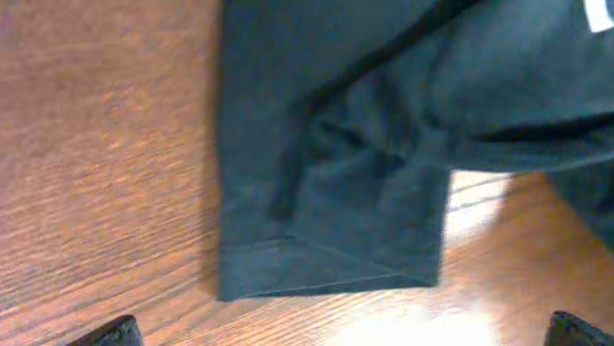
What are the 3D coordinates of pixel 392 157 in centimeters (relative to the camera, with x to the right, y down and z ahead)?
(4.0, -0.7, 19.3)

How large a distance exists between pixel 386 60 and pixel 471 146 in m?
0.056

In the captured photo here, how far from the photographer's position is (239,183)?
0.177 meters

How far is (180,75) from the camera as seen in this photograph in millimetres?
172

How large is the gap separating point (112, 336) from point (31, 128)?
101mm

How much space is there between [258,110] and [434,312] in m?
0.138

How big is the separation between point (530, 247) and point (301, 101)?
16.6cm

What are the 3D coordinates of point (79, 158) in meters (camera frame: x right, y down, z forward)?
(-0.082, -0.005, 0.159)

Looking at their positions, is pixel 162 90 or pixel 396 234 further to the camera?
pixel 396 234

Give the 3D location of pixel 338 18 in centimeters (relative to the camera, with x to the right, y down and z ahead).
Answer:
(1.5, -6.9, 18.7)

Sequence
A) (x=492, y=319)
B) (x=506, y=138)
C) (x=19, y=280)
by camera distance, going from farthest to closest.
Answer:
(x=492, y=319)
(x=506, y=138)
(x=19, y=280)

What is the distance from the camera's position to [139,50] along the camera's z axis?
16.7cm

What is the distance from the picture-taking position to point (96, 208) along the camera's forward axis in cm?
16.1

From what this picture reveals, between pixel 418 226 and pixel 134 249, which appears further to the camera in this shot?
pixel 418 226

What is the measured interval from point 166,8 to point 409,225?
139mm

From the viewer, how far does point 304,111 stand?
7.25 inches

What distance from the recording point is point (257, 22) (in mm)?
180

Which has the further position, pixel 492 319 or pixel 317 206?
pixel 492 319

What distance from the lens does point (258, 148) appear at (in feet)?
0.588

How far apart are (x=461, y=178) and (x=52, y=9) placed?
0.194 metres

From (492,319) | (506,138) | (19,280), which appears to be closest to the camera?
(19,280)

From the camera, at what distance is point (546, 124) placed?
0.604 ft

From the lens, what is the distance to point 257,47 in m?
0.180
